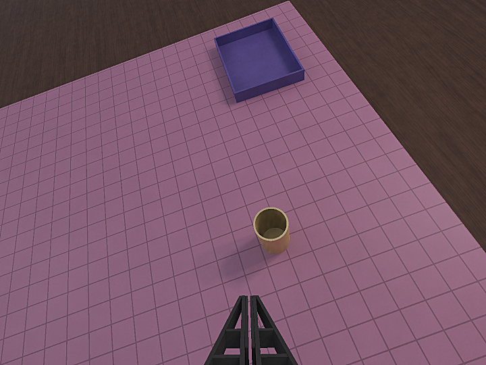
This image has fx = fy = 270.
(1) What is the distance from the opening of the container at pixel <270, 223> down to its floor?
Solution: about 0.05 m
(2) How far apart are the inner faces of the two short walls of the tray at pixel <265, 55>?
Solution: about 0.13 m
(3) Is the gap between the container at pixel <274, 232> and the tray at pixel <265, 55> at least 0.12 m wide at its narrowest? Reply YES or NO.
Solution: YES
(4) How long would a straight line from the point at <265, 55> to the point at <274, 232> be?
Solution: about 0.29 m
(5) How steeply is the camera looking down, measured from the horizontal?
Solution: about 60°
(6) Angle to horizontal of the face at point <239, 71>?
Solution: about 0°
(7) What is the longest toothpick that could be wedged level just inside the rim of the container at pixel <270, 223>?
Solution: about 0.03 m
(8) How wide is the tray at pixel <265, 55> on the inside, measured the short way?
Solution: about 0.10 m
